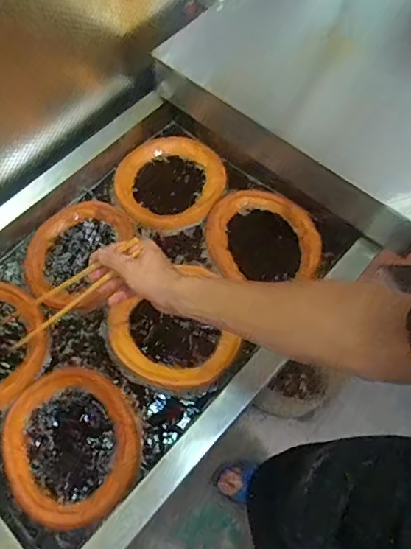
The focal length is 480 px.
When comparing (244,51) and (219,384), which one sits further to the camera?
(244,51)

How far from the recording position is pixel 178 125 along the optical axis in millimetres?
1101

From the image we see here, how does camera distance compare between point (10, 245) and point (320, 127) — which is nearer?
point (10, 245)

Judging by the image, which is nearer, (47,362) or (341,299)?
(341,299)

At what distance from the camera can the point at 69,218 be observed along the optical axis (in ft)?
3.136

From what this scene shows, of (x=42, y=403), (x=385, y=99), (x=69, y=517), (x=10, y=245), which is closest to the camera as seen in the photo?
(x=69, y=517)

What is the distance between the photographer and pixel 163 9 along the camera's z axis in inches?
36.93

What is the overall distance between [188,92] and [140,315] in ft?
1.482

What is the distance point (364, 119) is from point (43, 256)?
0.971 m

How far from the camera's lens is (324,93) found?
1306mm

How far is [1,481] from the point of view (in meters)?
0.769

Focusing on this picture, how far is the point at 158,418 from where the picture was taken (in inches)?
32.13

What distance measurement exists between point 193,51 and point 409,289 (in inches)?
37.89

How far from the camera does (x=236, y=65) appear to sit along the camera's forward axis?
1197mm

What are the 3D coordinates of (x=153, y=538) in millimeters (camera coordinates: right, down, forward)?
(-150, 724, 1378)

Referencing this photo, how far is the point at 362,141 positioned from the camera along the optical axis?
1.413 metres

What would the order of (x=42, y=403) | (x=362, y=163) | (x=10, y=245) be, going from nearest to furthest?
(x=42, y=403) < (x=10, y=245) < (x=362, y=163)

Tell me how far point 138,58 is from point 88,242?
0.410 metres

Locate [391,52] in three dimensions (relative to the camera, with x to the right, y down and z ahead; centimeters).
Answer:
(45.1, -54.3, 117.2)

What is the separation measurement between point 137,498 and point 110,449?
10.4 cm

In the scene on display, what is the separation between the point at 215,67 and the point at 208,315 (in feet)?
2.824

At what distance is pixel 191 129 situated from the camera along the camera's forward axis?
1.090 m

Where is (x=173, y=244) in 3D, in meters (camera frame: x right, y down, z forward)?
(-0.066, -0.062, 0.957)
